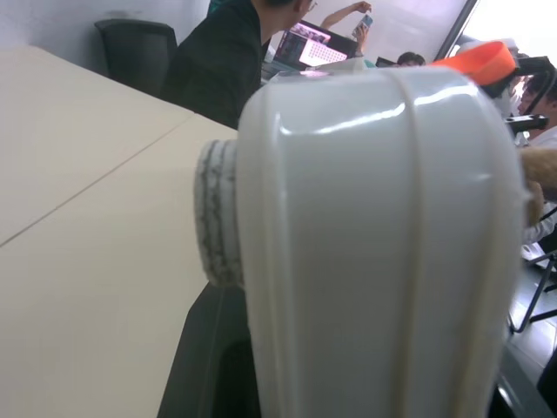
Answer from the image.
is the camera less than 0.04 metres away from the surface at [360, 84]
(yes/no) No.
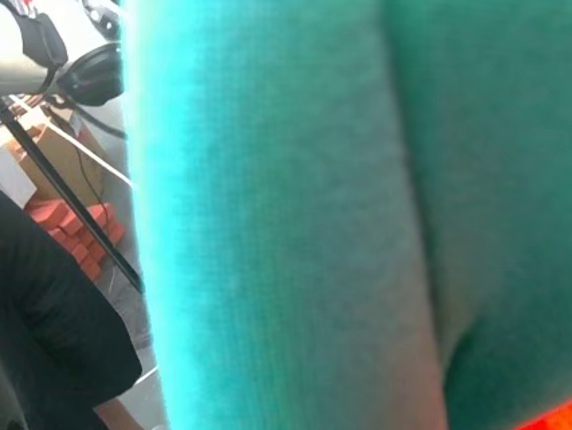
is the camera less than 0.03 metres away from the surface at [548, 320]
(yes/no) No.
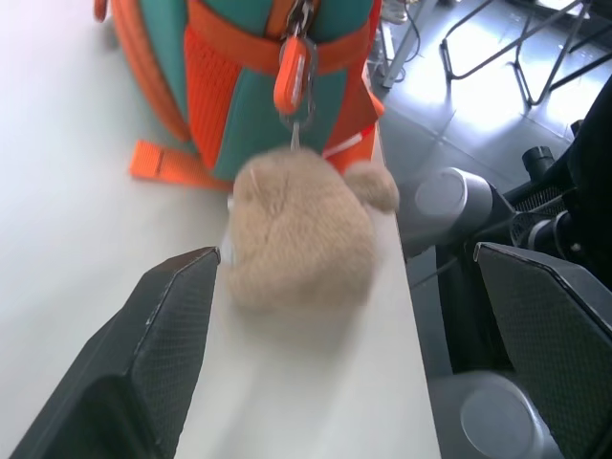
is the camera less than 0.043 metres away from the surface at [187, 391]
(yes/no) No.
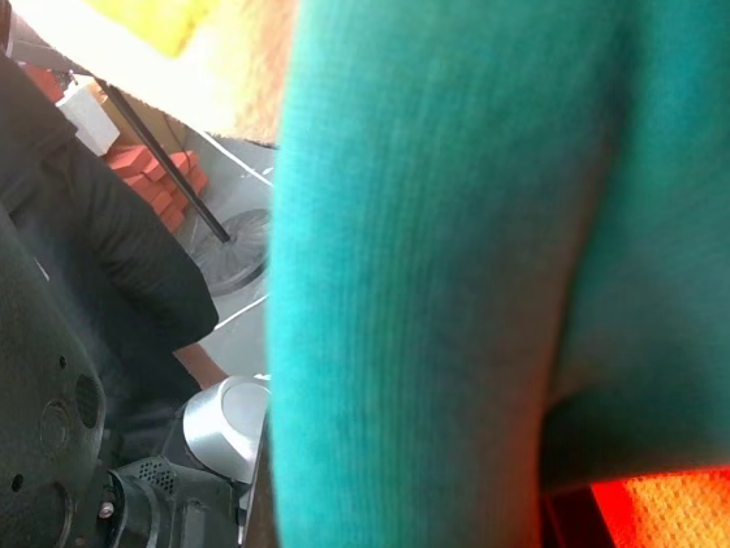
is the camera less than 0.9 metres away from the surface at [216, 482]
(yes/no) Yes.
